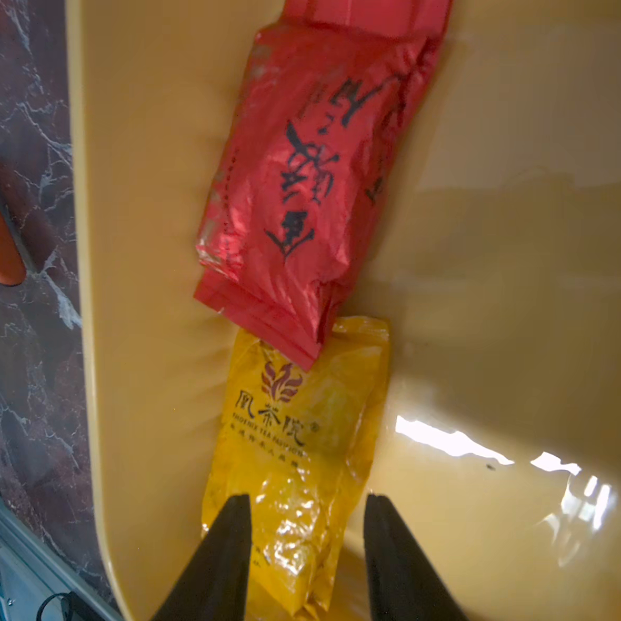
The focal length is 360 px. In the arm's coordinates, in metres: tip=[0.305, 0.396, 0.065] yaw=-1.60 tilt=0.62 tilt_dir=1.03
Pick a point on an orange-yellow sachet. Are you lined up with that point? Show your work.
Orange-yellow sachet: pixel (301, 437)
Where the gripper would land if lowered vertically: (336, 478)
Error right in the picture ≈ -0.012 m
Error up in the picture ≈ 0.010 m
Picture right, in the arm's axes = (cos(yaw), sin(yaw)) = (cos(-1.60), sin(-1.60)) = (-0.029, -1.000)
Picture up, in the arm's axes = (-sin(yaw), cos(yaw)) = (1.000, -0.029)
Move = error right × picture right + error up × picture up = -0.012 × (-0.029, -1.000) + 0.010 × (1.000, -0.029) = (0.010, 0.012) m
Goal = tip + move = (0.305, 0.396) + (0.010, 0.012) = (0.315, 0.408) m
Length of the move = √(0.010² + 0.012²) = 0.016 m
Lined up (within 0.02 m)? 0.016 < 0.02, so yes
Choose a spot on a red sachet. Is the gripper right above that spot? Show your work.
Red sachet: pixel (301, 191)
Where the gripper would land if lowered vertically: (336, 478)
Error right in the picture ≈ -0.009 m
Error up in the picture ≈ 0.079 m
Picture right, in the arm's axes = (cos(yaw), sin(yaw)) = (cos(-1.60), sin(-1.60)) = (-0.029, -1.000)
Picture up, in the arm's axes = (-sin(yaw), cos(yaw)) = (1.000, -0.029)
Move = error right × picture right + error up × picture up = -0.009 × (-0.029, -1.000) + 0.079 × (1.000, -0.029) = (0.079, 0.007) m
Goal = tip + move = (0.305, 0.396) + (0.079, 0.007) = (0.384, 0.403) m
Length of the move = √(0.079² + 0.007²) = 0.079 m
Lined up (within 0.02 m)? 0.079 ≥ 0.02, so no
